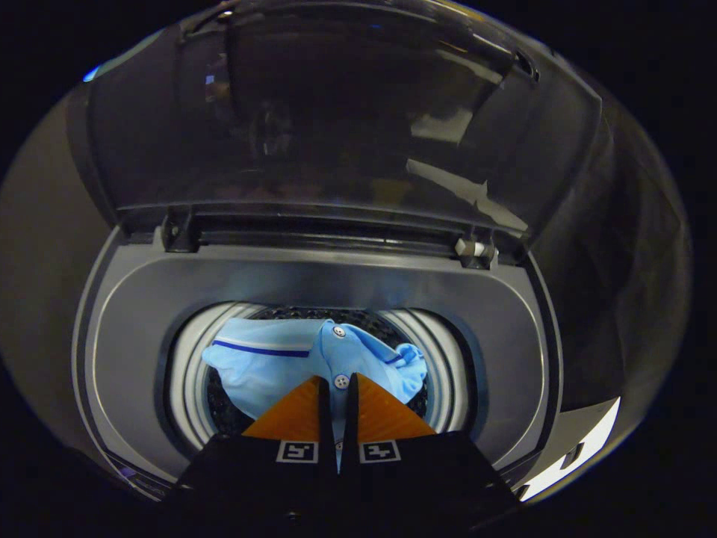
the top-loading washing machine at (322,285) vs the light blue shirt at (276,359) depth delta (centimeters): 5.2
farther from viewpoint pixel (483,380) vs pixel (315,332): pixel (483,380)
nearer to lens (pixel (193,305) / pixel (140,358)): pixel (140,358)
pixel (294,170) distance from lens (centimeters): 14.2
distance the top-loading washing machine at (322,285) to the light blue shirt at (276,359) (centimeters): 7.9
